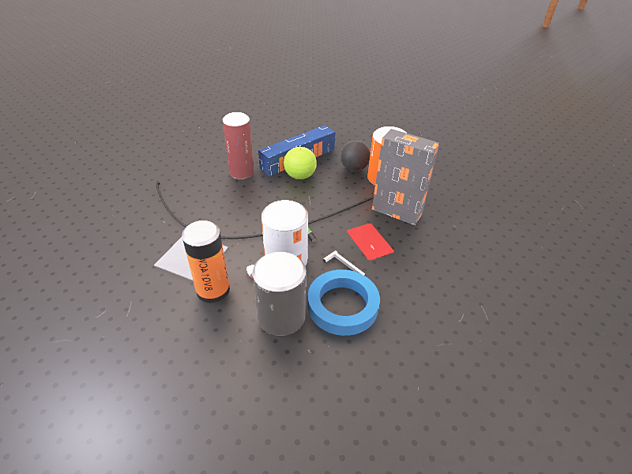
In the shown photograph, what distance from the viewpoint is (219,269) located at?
64.5 cm

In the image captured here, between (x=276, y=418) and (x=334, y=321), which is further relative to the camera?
(x=334, y=321)

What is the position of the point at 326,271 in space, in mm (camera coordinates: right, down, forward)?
(18, 59, 743)

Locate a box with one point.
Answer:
(404,175)

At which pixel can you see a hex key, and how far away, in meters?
[343,261], 0.753 meters

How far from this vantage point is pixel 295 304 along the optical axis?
1.981 feet

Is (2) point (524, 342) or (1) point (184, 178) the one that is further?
(1) point (184, 178)

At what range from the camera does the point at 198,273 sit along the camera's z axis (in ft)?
2.090

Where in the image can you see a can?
(280, 292)

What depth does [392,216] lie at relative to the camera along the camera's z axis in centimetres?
85.2

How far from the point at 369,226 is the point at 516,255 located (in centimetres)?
27.0

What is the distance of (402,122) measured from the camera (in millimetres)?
1136

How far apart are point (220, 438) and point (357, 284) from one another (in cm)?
30.2

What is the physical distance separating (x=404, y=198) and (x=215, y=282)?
1.254 feet

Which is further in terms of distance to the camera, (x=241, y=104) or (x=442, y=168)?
(x=241, y=104)

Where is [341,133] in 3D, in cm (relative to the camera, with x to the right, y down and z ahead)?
(6.5, -25.9, 108.7)

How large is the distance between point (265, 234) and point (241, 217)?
17.1 cm

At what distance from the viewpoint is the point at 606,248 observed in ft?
2.630

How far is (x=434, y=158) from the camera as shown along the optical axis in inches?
30.02

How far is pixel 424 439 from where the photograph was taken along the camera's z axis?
21.23 inches
